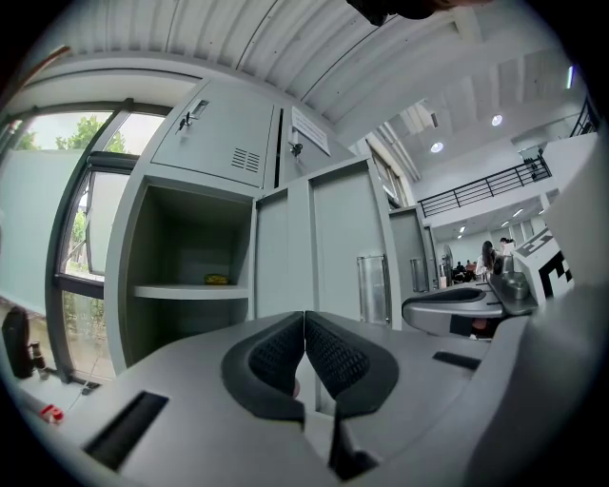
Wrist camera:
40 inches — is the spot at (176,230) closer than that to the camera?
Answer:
Yes
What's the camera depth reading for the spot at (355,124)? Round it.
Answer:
50 inches
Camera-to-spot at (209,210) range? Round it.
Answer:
14 inches
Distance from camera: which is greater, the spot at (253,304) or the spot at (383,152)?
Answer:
The spot at (383,152)
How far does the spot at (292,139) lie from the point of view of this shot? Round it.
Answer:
16 inches
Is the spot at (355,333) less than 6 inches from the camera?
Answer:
Yes
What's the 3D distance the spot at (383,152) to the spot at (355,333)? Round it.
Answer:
244 inches
